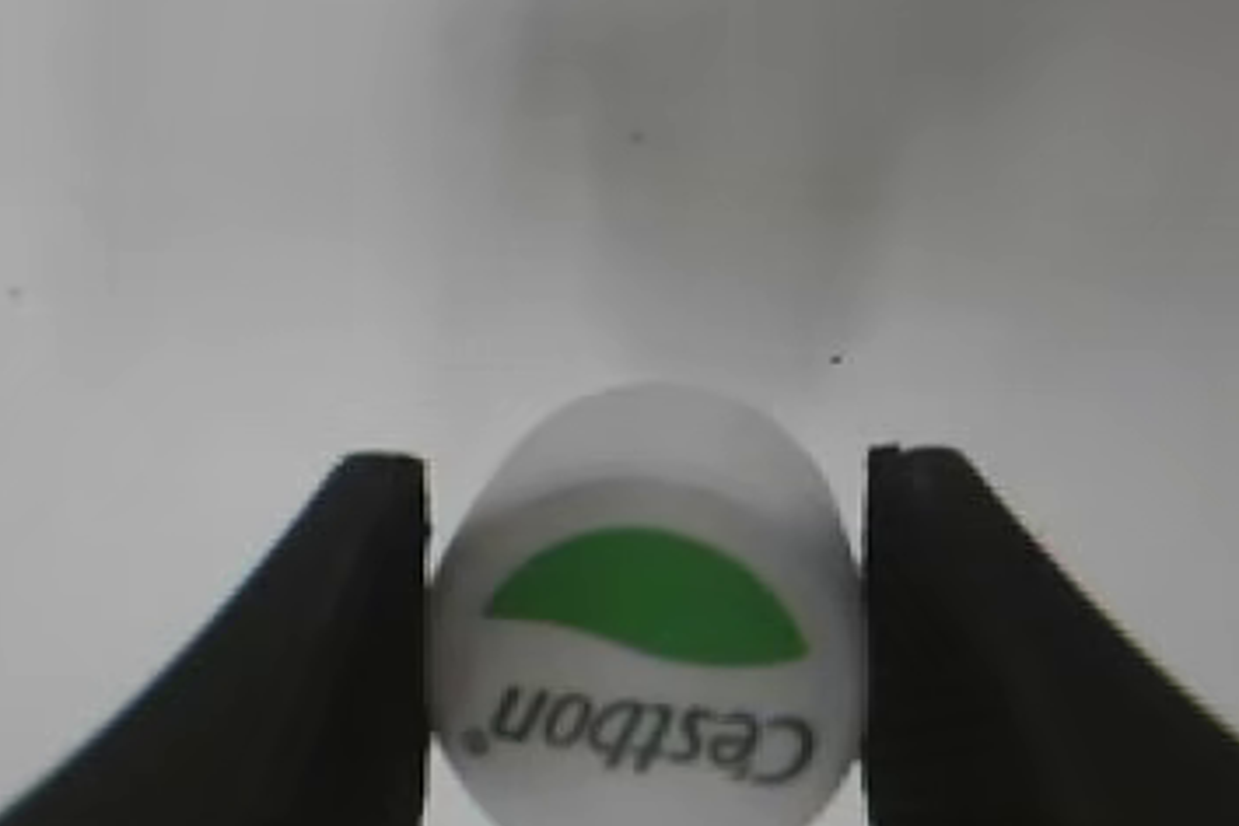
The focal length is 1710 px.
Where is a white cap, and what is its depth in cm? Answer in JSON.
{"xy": [645, 635], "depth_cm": 10.5}
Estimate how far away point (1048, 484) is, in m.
0.159
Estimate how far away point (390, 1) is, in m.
0.154
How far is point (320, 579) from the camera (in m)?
0.097
